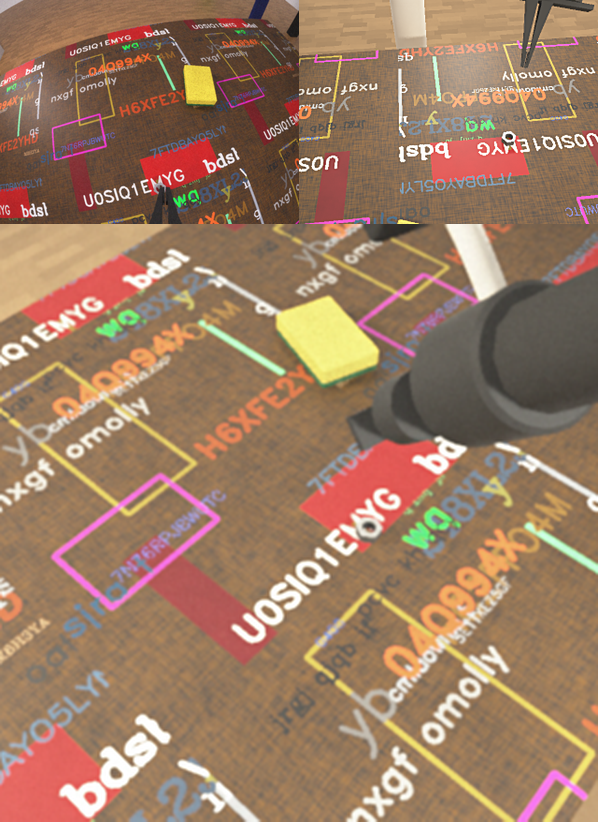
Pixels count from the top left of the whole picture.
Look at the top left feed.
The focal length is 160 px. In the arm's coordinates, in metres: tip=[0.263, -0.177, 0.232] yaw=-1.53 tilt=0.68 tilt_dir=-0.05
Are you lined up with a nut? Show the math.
Nut: pixel (159, 184)
Going straight down, the gripper lands at: (159, 190)
Gap right in the image ~ -0.002 m
Gap up in the image ~ 0.010 m
Image right, in the arm's axes = (cos(yaw), sin(yaw)) = (cos(-1.53), sin(-1.53)) = (0.041, -0.999)
Image up, in the arm's axes = (-sin(yaw), cos(yaw)) = (0.999, 0.041)
Move = gap right * image right + gap up * image up = -0.002 * (0.041, -0.999) + 0.010 * (0.999, 0.041) = (0.010, 0.002) m
Target = tip + move = (0.263, -0.177) + (0.010, 0.002) = (0.273, -0.175) m
Distance to move = sqrt(0.010**2 + 0.002**2) = 0.010 m
Lined up (within 0.02 m)? 0.010 < 0.02, so yes
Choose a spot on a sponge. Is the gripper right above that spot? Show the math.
Sponge: pixel (199, 86)
Going straight down, the gripper lands at: (159, 190)
Gap right in the image ~ 0.086 m
Gap up in the image ~ 0.204 m
Image right, in the arm's axes = (cos(yaw), sin(yaw)) = (cos(-1.53), sin(-1.53)) = (0.041, -0.999)
Image up, in the arm's axes = (-sin(yaw), cos(yaw)) = (0.999, 0.041)
Move = gap right * image right + gap up * image up = 0.086 * (0.041, -0.999) + 0.204 * (0.999, 0.041) = (0.207, -0.078) m
Target = tip + move = (0.263, -0.177) + (0.207, -0.078) = (0.470, -0.255) m
Distance to move = sqrt(0.207**2 + (-0.078)**2) = 0.221 m
Lined up (within 0.02 m)? 0.221 >= 0.02, so no
